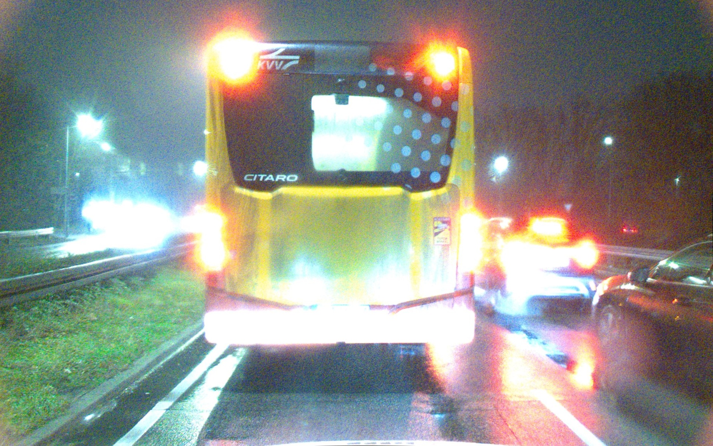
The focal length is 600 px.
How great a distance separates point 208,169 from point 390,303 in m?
2.00

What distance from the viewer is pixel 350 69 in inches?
212

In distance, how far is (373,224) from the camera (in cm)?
535

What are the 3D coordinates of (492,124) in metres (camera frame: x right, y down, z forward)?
(1.16, -0.80, 5.35)

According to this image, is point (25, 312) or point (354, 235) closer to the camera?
point (354, 235)

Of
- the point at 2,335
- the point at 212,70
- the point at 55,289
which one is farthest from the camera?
the point at 55,289

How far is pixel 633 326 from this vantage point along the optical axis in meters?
6.22

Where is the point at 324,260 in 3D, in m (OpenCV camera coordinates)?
(-0.34, 0.35, 5.32)

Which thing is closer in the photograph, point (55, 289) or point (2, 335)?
point (2, 335)

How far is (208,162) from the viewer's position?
17.5 feet

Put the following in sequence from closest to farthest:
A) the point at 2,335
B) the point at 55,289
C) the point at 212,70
the point at 212,70
the point at 2,335
the point at 55,289

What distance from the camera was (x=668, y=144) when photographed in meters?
34.0

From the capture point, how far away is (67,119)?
52843mm

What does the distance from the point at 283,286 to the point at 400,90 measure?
1962 millimetres

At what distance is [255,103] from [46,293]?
13.1ft

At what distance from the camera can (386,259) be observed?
5.36 meters

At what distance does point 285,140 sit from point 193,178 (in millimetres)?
871

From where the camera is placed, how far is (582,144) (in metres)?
38.0

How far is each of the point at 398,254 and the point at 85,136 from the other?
2547 inches

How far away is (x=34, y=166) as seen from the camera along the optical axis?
3897cm

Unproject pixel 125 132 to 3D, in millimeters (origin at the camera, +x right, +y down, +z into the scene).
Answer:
(-25688, -8972, 65111)

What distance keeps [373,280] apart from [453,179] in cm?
113

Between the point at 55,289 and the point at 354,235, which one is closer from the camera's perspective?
the point at 354,235
